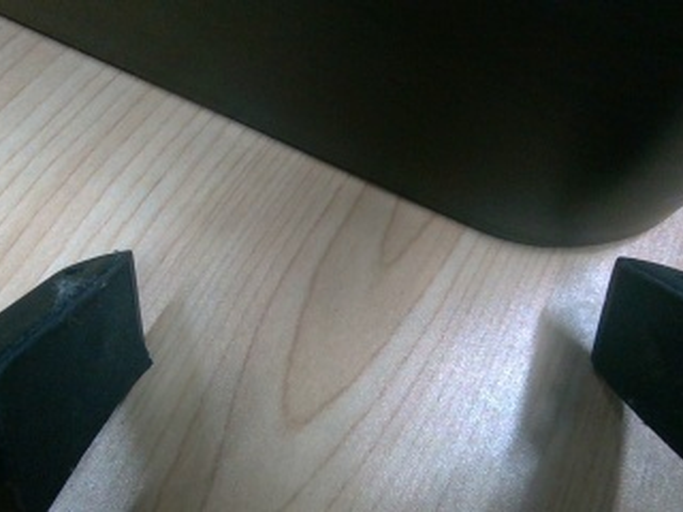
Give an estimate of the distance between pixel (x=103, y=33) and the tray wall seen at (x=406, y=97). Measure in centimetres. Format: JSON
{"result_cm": 8.3}
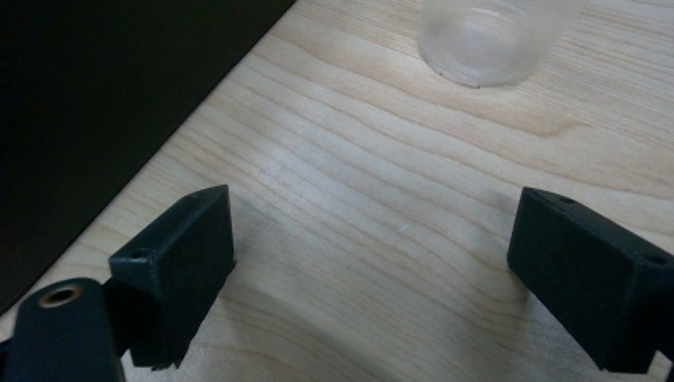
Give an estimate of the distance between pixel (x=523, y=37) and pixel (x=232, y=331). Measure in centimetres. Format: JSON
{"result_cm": 15.3}
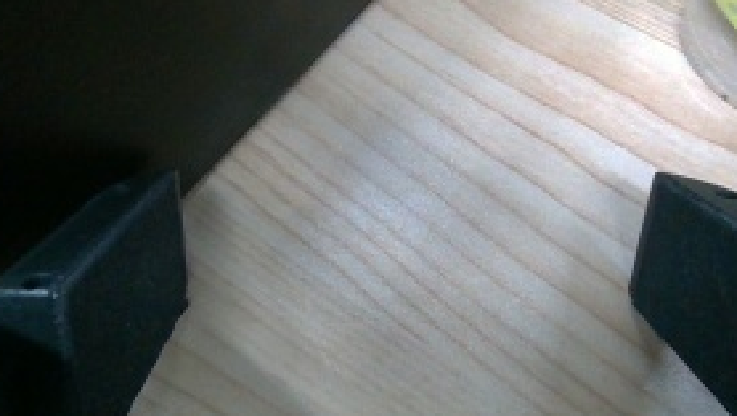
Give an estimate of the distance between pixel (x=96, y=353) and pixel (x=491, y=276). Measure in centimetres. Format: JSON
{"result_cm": 6.6}
